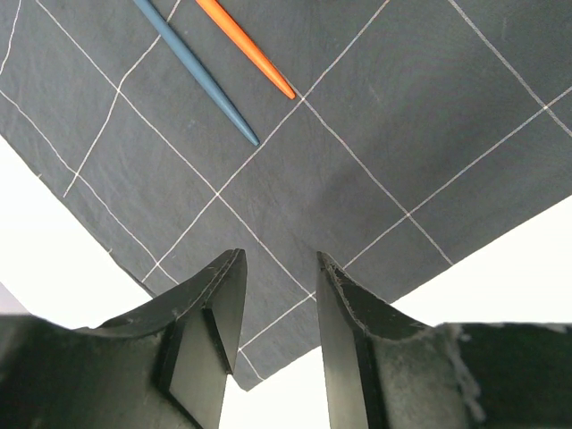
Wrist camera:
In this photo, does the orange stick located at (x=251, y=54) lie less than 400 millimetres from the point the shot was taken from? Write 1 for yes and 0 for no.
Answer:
1
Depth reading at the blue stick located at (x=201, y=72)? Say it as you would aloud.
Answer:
two hundred twenty millimetres
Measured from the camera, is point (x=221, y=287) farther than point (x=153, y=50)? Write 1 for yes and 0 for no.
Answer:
0
